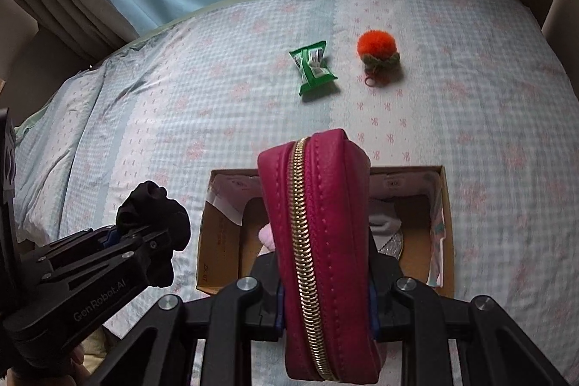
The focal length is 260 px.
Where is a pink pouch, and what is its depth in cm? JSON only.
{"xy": [314, 181], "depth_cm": 8.6}
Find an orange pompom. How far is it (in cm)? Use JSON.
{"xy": [379, 44], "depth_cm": 41.8}
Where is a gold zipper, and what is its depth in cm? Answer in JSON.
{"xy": [298, 204], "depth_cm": 8.5}
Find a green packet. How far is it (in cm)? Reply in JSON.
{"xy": [307, 57], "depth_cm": 47.0}
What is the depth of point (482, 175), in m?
0.360
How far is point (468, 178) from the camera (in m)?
0.365
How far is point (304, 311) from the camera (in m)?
0.077
